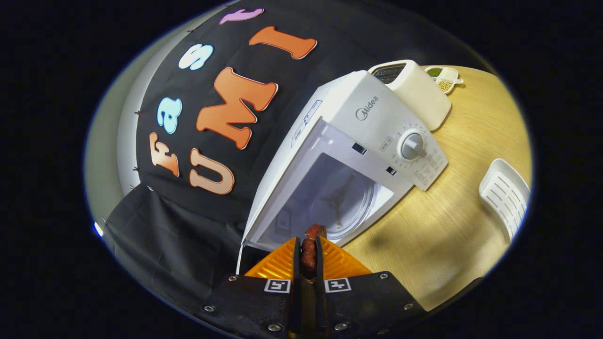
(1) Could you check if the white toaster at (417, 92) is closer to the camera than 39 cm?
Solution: Yes
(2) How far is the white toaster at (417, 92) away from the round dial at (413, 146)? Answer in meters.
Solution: 0.152 m
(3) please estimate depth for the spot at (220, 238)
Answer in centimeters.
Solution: 80.8 cm
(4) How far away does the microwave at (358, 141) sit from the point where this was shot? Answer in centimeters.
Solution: 15.5 cm
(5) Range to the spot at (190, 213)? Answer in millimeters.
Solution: 787 mm
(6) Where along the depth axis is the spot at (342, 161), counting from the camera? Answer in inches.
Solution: 8.0 in
